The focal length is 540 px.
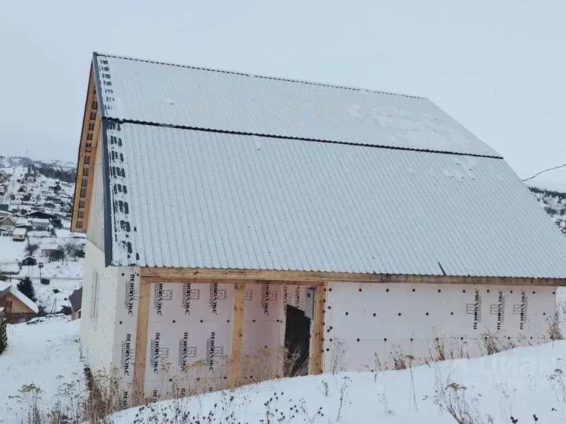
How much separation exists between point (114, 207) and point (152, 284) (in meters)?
1.59

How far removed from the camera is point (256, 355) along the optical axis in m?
10.5

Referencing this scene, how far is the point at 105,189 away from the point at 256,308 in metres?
3.76

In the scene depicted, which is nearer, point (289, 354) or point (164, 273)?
point (164, 273)

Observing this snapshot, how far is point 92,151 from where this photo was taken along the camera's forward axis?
15247 mm

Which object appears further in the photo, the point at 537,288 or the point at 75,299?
the point at 75,299

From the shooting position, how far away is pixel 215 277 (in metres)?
8.89

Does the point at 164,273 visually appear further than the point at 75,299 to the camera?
No

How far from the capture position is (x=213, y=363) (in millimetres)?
9911

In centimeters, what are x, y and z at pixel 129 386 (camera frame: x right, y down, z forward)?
(-255, 290, 892)

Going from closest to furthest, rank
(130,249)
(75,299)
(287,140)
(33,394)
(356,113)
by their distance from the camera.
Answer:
(130,249), (33,394), (287,140), (356,113), (75,299)

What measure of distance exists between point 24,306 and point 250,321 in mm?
44105

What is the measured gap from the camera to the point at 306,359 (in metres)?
9.90

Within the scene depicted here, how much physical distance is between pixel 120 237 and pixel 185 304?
196 centimetres

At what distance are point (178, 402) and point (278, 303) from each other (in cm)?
484

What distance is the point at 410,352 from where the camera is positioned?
33.2 ft

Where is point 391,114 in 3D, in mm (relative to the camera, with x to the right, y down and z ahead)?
(3167, -2856, 15707)

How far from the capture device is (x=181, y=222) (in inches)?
371

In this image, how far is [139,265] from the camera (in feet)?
27.2

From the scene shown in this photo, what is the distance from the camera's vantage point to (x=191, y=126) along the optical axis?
11.9 meters

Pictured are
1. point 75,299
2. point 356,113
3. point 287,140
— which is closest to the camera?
point 287,140

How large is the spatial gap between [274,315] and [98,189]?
225 inches

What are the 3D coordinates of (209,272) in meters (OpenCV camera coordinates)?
(-1.19, 0.99, 8.75)
